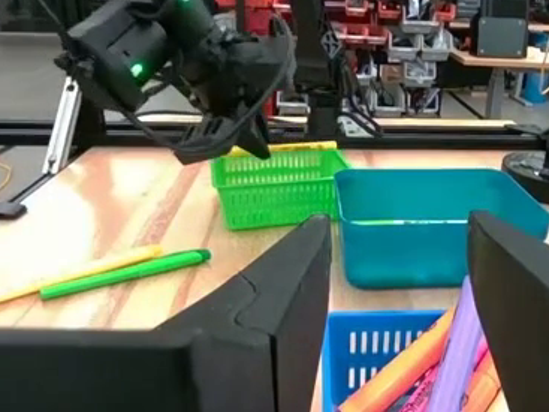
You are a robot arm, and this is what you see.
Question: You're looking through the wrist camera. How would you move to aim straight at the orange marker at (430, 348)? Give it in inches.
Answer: Right 1.4 inches and down 5.9 inches.

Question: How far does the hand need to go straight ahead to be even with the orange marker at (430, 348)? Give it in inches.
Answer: 4.9 inches.

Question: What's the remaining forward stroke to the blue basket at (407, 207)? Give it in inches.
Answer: 14.4 inches.

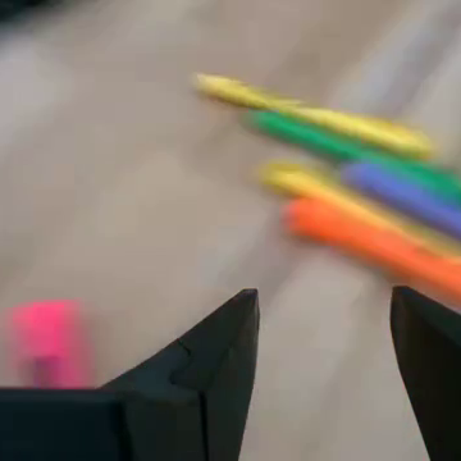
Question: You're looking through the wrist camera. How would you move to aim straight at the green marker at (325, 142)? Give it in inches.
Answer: Right 0.5 inches and up 0.8 inches.

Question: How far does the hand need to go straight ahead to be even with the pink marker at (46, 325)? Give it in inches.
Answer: 1.5 inches.

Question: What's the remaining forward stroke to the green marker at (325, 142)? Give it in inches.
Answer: 5.2 inches.

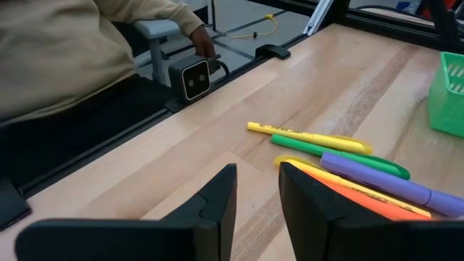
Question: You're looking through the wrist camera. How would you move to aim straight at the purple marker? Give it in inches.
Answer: Right 6.7 inches and down 2.8 inches.

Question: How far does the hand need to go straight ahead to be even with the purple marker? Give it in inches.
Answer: 2.7 inches.

